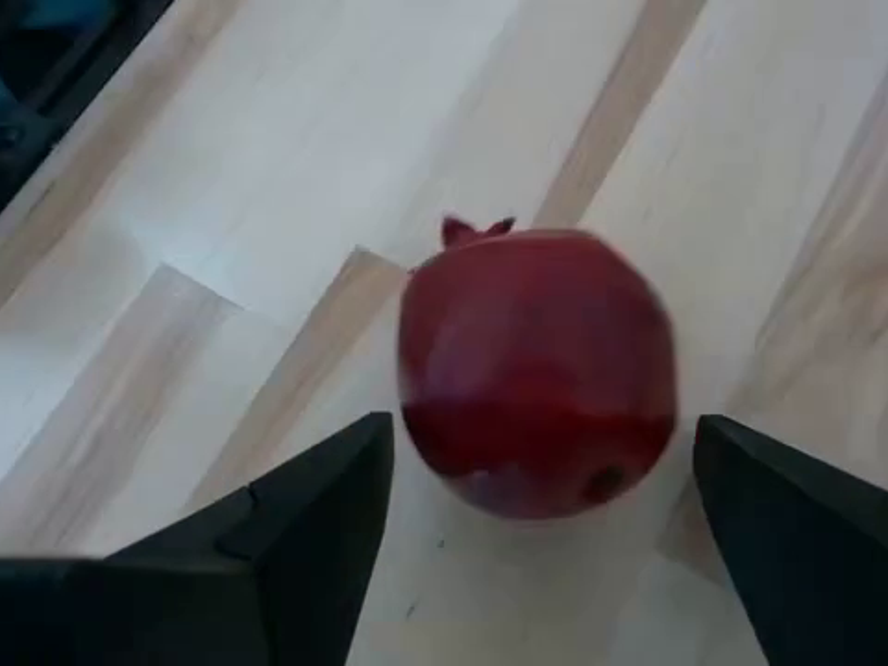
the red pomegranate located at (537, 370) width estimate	4.6 cm.
